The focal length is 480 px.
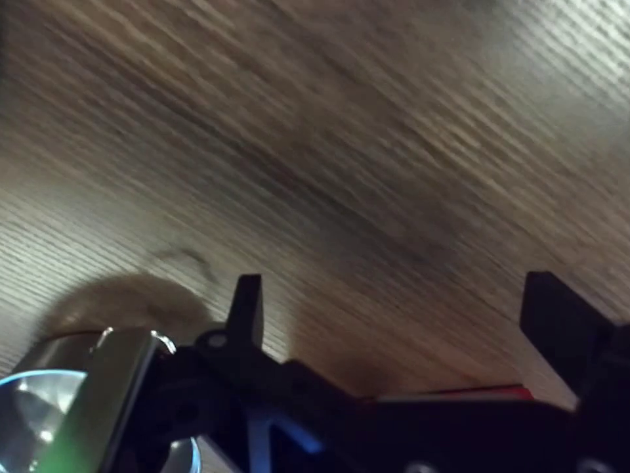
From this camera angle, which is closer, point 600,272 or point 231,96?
point 231,96

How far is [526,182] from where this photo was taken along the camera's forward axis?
0.595 ft

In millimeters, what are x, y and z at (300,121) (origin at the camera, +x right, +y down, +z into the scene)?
(-5, -41, 173)

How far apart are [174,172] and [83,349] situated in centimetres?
8.7

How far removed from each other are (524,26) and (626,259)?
10.4 centimetres

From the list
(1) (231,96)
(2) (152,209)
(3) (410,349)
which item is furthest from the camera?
(3) (410,349)

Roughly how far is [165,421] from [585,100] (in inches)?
6.52

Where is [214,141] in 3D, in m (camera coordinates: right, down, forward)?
(-0.037, -0.035, 0.177)

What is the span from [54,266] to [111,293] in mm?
26

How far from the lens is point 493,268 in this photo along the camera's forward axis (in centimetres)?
19.9

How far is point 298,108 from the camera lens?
0.562ft

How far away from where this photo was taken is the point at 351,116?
0.565 feet

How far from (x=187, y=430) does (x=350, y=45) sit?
4.98 inches

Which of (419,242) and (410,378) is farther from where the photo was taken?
(410,378)

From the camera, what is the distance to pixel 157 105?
172 millimetres

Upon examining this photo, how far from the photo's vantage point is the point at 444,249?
0.642ft

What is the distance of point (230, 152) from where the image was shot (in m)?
0.179

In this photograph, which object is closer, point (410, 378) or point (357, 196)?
point (357, 196)

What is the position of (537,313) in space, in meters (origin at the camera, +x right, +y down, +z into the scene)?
(0.068, 0.024, 0.148)

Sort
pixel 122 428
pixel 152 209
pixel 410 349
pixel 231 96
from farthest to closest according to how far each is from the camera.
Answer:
pixel 410 349 → pixel 152 209 → pixel 231 96 → pixel 122 428

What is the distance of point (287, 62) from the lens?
0.538 ft

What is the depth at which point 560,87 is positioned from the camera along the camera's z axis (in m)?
0.165

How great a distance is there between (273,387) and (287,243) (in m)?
0.107
